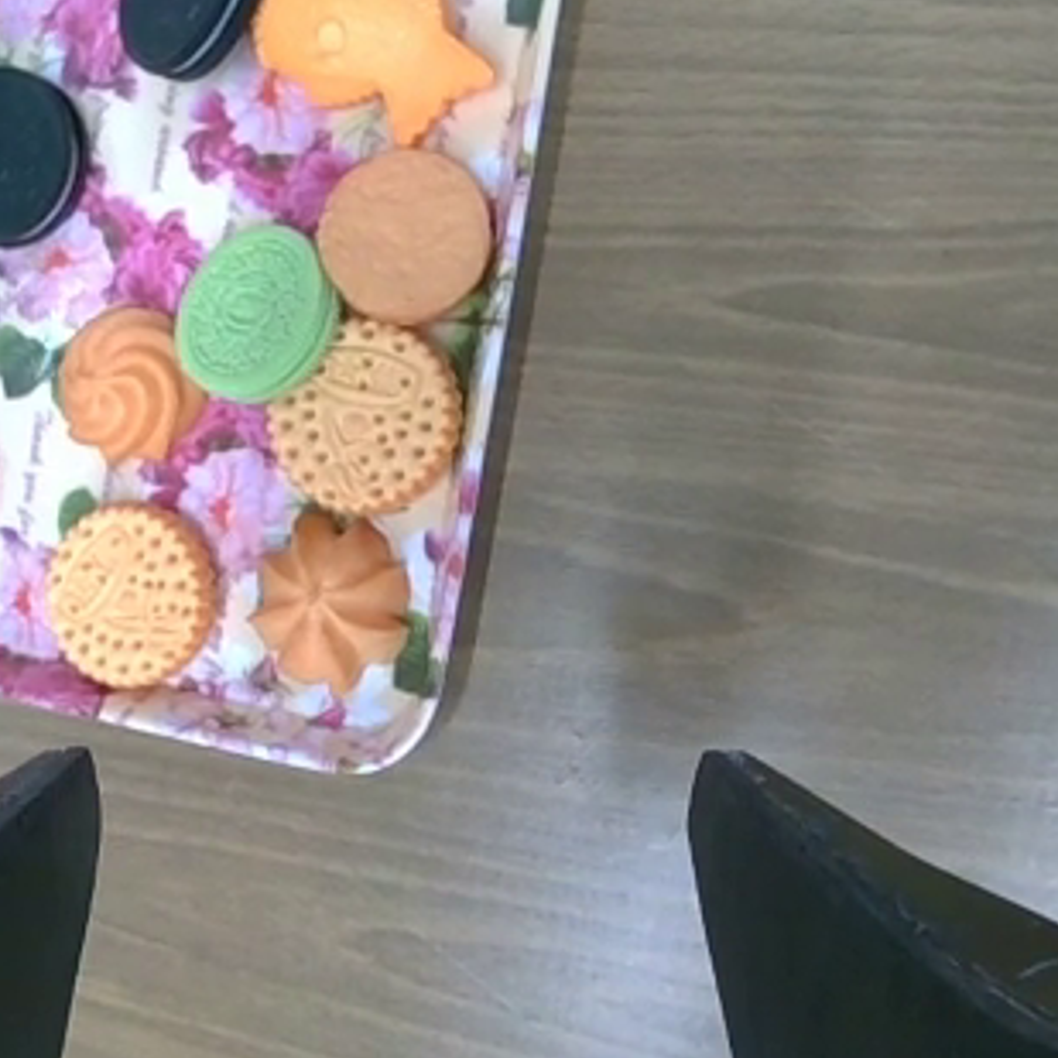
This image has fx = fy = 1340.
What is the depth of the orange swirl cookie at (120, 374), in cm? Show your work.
Physical size ≈ 3.9 cm
Edge pixels: (97, 321), (155, 456)
Apparent size = √((155 − 97)² + (456 − 321)²) = 147 px
Distance from the camera = focal length × physical size / apparent size = 1340 × 3.9 / 147 = 35.6 cm
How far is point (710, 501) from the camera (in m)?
0.311
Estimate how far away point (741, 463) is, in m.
0.308
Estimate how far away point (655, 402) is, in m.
0.314
